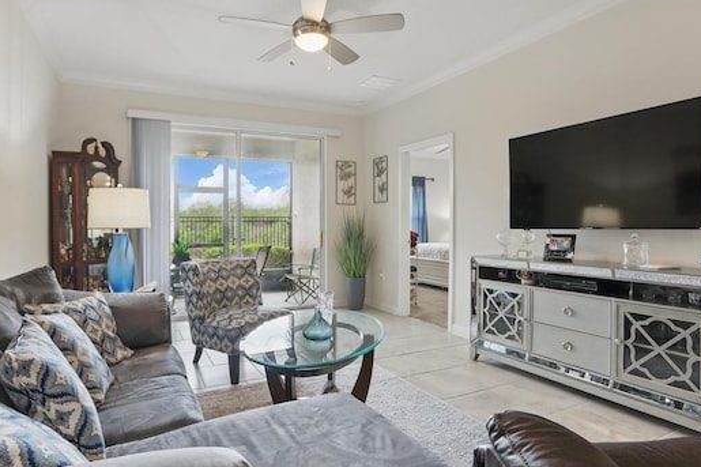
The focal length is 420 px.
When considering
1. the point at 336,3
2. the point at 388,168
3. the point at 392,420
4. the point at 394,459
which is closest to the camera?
the point at 394,459

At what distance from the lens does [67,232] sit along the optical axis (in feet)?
12.0

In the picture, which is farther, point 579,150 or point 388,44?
point 388,44

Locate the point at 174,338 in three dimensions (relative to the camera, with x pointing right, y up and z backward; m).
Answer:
(-1.81, -1.08, -4.15)

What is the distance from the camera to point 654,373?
8.15 feet

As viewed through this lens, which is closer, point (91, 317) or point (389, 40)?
point (91, 317)

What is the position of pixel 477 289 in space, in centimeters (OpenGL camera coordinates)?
(105, -47, -355)

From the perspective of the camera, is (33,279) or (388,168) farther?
(388,168)

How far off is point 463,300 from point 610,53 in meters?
2.43

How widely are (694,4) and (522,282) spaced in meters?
2.00

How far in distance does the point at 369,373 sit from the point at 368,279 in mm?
3364

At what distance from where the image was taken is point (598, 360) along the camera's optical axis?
273cm

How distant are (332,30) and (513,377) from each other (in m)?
2.80

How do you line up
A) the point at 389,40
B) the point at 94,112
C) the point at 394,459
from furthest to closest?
the point at 94,112
the point at 389,40
the point at 394,459

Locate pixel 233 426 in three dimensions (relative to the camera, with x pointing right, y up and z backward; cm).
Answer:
(-40, -65, -137)

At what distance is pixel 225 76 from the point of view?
442 cm

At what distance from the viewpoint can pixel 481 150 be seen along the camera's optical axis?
4104 mm

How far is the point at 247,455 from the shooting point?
3.96 feet

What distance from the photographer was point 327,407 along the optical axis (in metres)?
1.53

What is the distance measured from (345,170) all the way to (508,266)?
3116 mm

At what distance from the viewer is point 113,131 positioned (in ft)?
14.5

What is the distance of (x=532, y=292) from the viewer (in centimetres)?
312

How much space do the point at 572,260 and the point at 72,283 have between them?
4.26 metres
